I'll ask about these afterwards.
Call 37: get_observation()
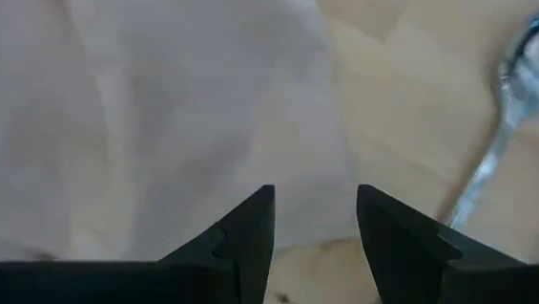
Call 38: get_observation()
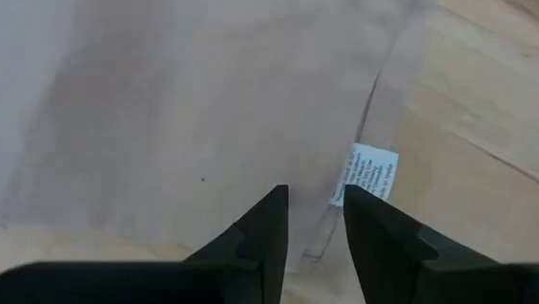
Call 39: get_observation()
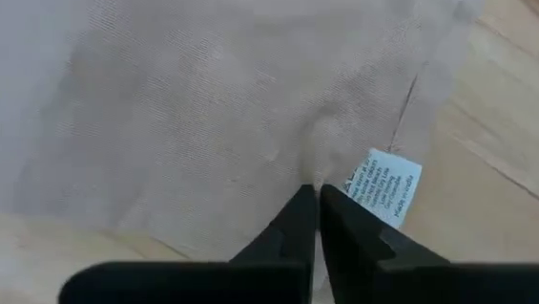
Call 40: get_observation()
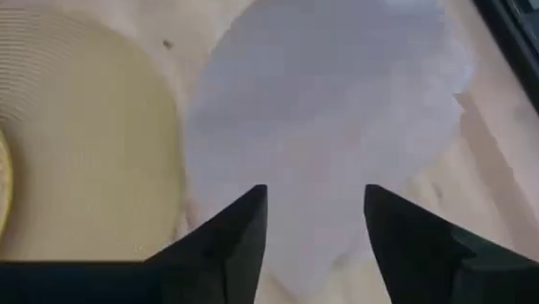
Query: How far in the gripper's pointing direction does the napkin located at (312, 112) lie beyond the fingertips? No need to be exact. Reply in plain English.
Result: The napkin located at (312, 112): 18 centimeters.
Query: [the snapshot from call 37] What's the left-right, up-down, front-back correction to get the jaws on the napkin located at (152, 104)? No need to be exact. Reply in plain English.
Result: It's 7 centimeters to the left, 2 centimeters up and 5 centimeters forward.
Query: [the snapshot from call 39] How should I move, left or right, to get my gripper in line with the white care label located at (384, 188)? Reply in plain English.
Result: Pretty sure it's right.
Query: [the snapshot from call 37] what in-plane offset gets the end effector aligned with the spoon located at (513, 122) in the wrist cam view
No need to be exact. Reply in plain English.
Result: Approximately 10 centimeters to the right and 1 centimeter up.
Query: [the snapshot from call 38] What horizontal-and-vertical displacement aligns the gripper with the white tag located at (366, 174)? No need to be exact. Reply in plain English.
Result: 2 centimeters to the right and 0 centimeters up should do it.
